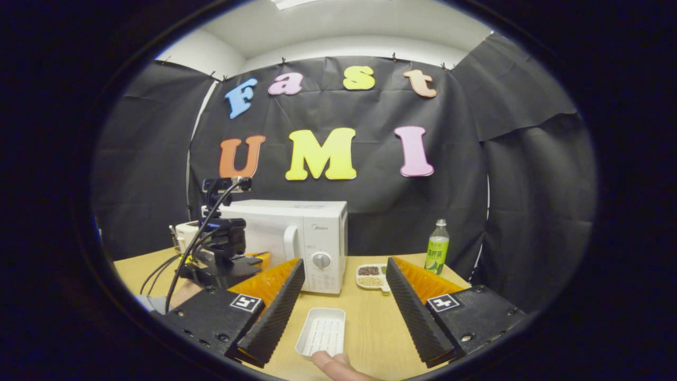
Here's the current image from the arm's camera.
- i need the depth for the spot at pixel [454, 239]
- 68.4 cm.
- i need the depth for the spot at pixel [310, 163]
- 80.2 cm.
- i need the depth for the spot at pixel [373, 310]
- 29.1 cm.
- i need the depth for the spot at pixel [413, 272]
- 11.1 cm.
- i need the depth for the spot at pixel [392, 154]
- 75.6 cm.
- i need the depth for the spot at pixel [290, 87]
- 80.7 cm.
